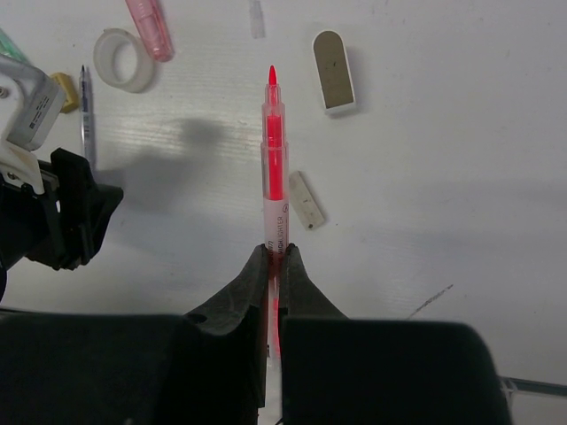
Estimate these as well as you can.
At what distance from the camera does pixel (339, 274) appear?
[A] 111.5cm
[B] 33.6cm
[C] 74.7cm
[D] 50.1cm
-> [B] 33.6cm
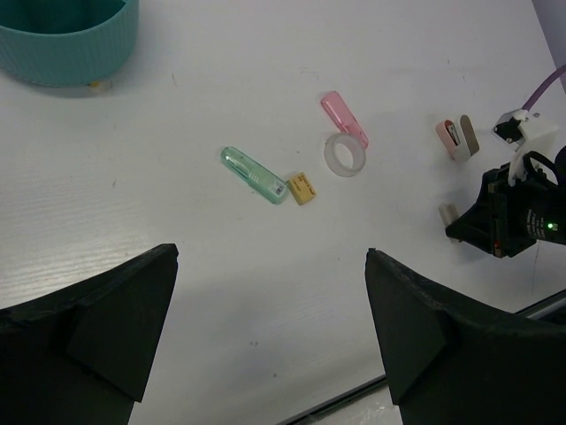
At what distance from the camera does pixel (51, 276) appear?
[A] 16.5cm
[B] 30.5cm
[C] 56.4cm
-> [B] 30.5cm
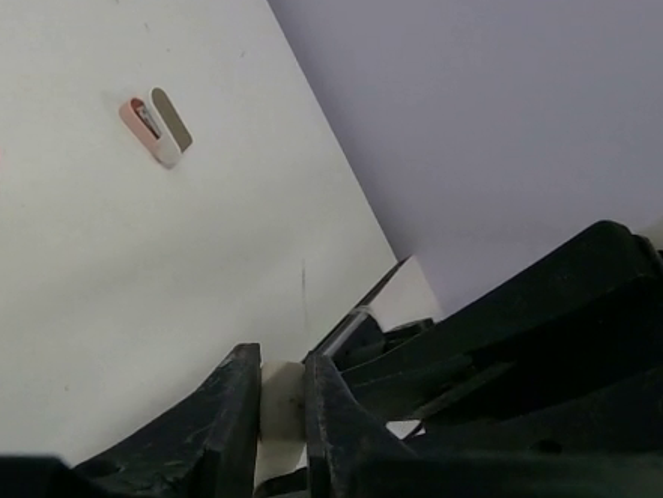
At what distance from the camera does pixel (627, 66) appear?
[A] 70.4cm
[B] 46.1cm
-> [A] 70.4cm
